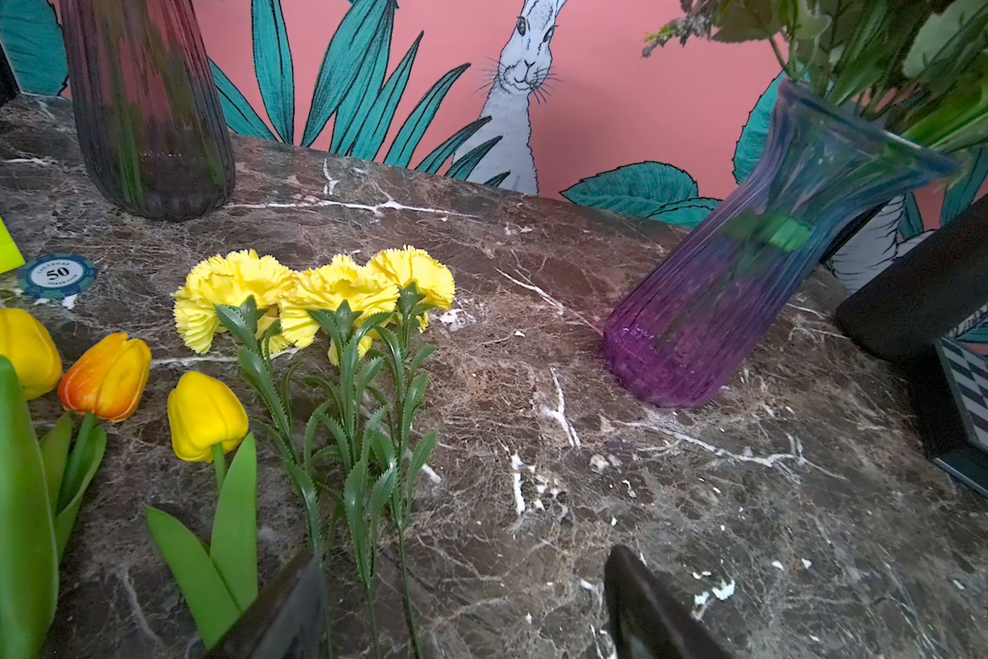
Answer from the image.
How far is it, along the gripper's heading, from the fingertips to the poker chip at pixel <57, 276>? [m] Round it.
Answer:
0.19 meters along the approach axis.
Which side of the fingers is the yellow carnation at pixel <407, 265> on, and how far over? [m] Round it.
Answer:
It comes to 0.04 meters left.
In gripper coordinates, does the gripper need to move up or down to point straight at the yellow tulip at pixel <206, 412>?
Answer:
In the tool frame, pointing straight at the yellow tulip at pixel <206, 412> requires the gripper to move down.
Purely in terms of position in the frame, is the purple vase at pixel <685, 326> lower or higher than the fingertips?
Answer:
The purple vase at pixel <685, 326> is higher in the frame.
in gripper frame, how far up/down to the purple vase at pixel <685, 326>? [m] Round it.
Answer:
For the arm to point straight at the purple vase at pixel <685, 326>, its up/down shift in the gripper frame is 0.04 meters down.
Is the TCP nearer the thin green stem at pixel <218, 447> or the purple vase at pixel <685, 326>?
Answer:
The answer is the thin green stem.
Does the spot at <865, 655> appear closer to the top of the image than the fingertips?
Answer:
No.
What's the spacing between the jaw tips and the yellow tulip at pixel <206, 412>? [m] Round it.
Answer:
My estimate: 0.17 meters.
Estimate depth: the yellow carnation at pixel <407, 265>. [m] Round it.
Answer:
Looks like 0.30 meters.
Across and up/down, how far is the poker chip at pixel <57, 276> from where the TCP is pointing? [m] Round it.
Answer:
Approximately 0.27 meters left and 0.00 meters up.
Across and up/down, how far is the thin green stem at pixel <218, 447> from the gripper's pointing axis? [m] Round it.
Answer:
It's 0.12 meters left and 0.05 meters down in the gripper's frame.
